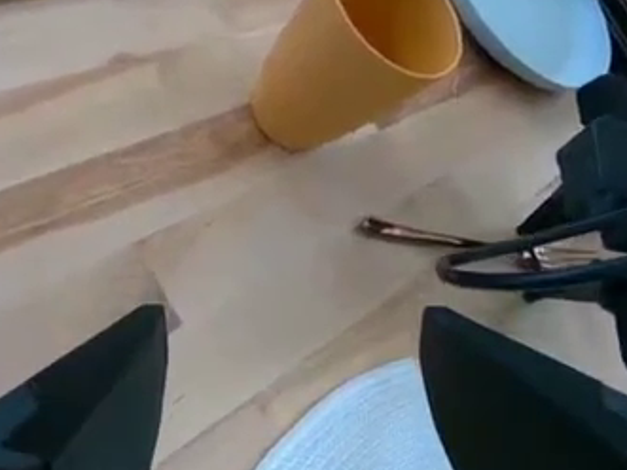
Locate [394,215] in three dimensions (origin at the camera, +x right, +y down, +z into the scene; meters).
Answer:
(0.049, -0.013, 0.393)

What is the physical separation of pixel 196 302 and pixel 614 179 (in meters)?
0.215

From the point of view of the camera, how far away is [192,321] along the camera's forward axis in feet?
0.958

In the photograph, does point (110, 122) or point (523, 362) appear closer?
point (523, 362)

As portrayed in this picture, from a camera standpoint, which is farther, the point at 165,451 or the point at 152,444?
the point at 165,451

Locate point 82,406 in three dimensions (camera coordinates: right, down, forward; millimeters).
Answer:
(-26, 19, 65)

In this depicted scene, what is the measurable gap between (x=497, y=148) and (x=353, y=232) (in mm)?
169

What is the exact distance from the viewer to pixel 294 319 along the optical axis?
0.325 metres

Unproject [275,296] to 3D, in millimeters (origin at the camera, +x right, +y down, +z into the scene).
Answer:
(-21, 32, 323)

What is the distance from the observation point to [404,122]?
429mm

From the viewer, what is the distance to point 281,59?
1.038ft

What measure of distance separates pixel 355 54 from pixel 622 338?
210mm

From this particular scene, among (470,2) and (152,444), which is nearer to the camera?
(152,444)

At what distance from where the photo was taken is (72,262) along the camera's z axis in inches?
10.55

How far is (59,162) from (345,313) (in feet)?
0.562

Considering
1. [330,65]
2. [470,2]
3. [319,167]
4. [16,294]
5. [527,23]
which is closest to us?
[16,294]

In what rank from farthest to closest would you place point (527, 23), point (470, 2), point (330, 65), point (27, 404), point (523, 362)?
point (527, 23) → point (470, 2) → point (330, 65) → point (523, 362) → point (27, 404)

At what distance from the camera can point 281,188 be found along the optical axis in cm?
34.9

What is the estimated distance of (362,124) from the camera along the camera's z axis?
12.95 inches

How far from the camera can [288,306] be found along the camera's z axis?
0.326 m

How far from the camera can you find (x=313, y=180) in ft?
1.197

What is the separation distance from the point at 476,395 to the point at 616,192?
0.864ft

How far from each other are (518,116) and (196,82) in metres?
0.282
